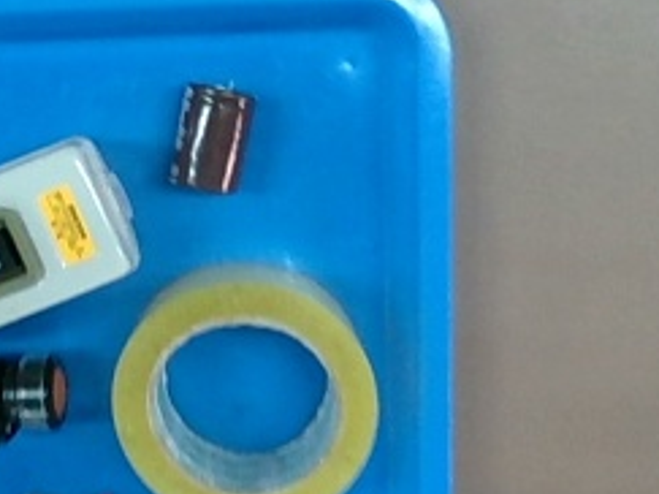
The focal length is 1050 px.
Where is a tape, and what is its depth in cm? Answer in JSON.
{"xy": [226, 489], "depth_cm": 45.8}
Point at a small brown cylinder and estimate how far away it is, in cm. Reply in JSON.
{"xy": [215, 128], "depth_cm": 43.5}
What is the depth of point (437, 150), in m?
0.438
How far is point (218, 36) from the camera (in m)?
0.449
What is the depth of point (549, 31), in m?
0.454
